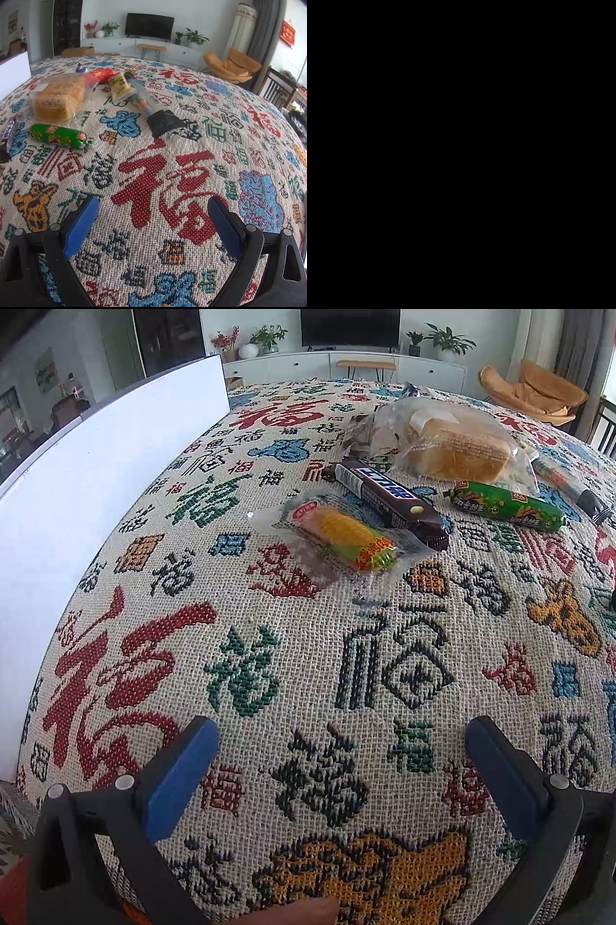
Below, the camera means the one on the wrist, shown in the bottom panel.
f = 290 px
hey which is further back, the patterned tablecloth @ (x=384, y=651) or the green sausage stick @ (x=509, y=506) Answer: Probably the green sausage stick.
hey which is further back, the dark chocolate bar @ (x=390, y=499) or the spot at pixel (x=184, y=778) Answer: Probably the dark chocolate bar @ (x=390, y=499).
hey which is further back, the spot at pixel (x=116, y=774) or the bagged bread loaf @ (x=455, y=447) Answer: Probably the bagged bread loaf @ (x=455, y=447).
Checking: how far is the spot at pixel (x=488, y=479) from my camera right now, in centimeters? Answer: It's 17.9 cm away.
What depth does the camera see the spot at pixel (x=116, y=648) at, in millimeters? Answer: I'd say 138 mm.
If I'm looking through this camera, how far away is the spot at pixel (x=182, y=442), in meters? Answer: Maybe 0.263 m.
